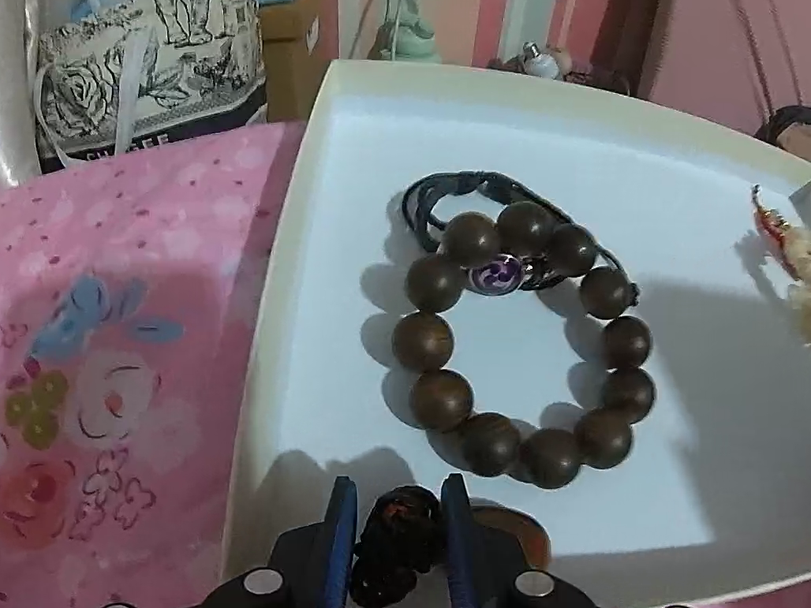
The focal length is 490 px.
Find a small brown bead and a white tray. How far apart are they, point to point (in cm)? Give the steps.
Small brown bead: at (442, 398), depth ≈ 14.2 cm
White tray: at (749, 483), depth ≈ 14.8 cm
Difference across the image ≈ 12.7 cm
Depth difference = 14.8 − 14.2 = 0.6 cm
Straight-line distance = √(difference across the image² + depth difference²) = √(12.7² + 0.6²) = 12.7 cm
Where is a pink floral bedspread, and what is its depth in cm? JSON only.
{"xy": [13, 448], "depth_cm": 12.3}
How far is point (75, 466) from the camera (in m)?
0.135
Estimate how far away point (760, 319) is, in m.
0.186
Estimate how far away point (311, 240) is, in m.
0.186
